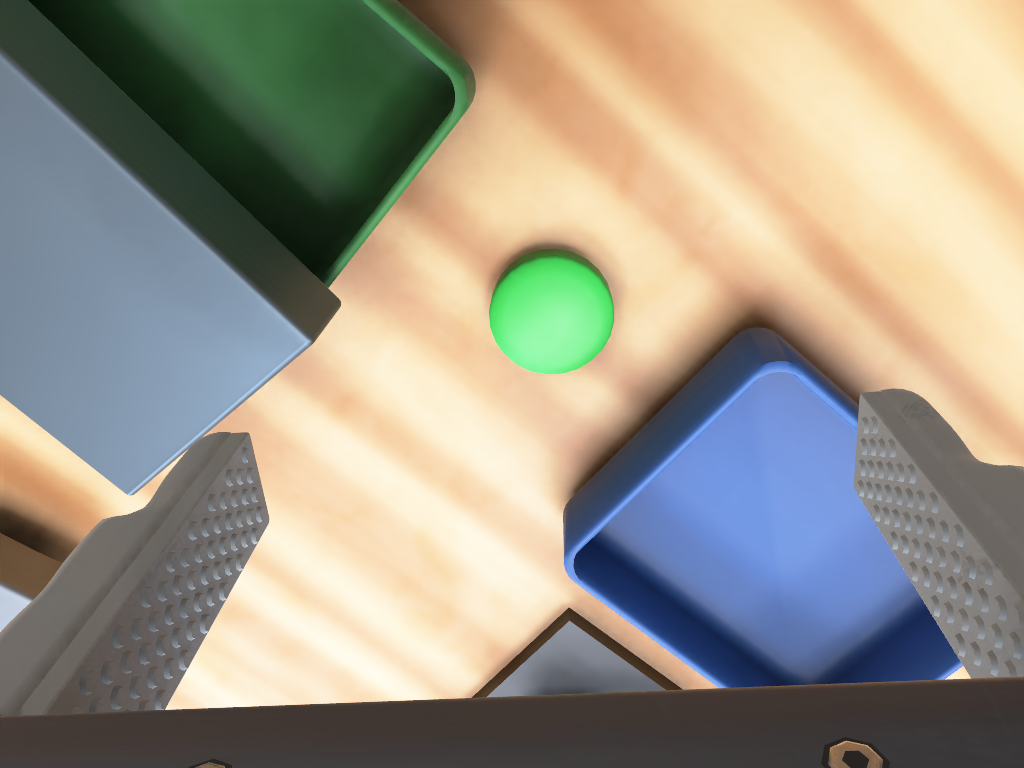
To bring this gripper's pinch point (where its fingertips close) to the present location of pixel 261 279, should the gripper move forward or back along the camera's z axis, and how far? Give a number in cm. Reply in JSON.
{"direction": "forward", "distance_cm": 5.8}

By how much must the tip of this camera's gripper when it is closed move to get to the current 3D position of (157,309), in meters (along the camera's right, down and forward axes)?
(-0.100, -0.033, 0.066)

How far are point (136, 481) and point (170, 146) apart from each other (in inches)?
4.23

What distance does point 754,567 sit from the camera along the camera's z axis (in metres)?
0.32

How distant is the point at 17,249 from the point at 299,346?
78mm

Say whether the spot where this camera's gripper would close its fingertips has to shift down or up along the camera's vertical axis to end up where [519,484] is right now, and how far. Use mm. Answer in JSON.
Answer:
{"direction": "down", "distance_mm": 22}

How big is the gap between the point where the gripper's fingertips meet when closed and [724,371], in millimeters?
125

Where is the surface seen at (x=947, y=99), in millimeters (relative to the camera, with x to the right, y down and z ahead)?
(127, -83, 256)

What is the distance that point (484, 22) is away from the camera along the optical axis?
0.830 ft

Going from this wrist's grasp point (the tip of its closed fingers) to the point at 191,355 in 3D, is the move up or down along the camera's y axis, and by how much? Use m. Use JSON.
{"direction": "up", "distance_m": 0.022}

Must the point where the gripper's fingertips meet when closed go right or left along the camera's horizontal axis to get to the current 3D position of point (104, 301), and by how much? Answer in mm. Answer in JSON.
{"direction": "left", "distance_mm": 115}

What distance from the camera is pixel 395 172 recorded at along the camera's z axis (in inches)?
10.51

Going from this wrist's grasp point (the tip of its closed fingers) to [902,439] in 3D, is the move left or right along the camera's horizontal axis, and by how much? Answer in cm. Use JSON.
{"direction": "right", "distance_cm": 5.4}

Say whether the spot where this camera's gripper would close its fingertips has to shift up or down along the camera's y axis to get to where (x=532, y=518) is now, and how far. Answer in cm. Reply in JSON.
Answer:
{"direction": "down", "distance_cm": 3.5}

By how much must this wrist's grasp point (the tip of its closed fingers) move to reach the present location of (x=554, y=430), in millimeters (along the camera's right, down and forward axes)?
(8, 2, 141)

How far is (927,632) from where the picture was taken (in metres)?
0.31

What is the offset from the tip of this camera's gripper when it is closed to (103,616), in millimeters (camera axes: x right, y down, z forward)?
(-60, 16, -49)

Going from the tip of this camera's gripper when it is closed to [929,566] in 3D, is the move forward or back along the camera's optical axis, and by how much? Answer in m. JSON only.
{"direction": "back", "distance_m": 0.035}

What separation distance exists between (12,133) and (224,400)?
0.08 m

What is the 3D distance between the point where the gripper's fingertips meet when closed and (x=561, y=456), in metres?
0.14
